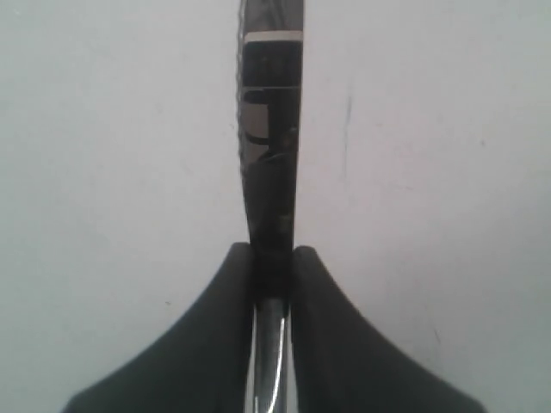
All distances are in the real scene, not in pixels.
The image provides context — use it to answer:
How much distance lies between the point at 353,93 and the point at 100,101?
4.27 inches

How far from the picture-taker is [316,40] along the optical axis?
18.5 cm

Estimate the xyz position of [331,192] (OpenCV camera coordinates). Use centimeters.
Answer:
(2.7, 0.1, 18.7)

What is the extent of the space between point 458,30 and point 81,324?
0.670 feet

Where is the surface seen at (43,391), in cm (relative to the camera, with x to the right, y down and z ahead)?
(-10.1, 9.0, 20.5)

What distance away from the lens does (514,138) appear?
0.18 metres

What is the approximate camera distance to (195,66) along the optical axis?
0.627ft

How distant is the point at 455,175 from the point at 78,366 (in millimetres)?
184

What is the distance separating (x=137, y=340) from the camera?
7.96 inches

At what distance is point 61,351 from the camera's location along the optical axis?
204 mm

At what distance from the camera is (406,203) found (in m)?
0.19

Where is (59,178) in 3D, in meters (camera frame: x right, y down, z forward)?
(-0.091, -0.005, 0.199)

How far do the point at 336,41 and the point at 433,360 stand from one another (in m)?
0.14

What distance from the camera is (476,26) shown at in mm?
180

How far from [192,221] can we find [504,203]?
130 mm

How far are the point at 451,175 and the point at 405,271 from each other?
45 millimetres

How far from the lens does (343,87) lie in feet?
0.60

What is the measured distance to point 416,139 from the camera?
0.18m
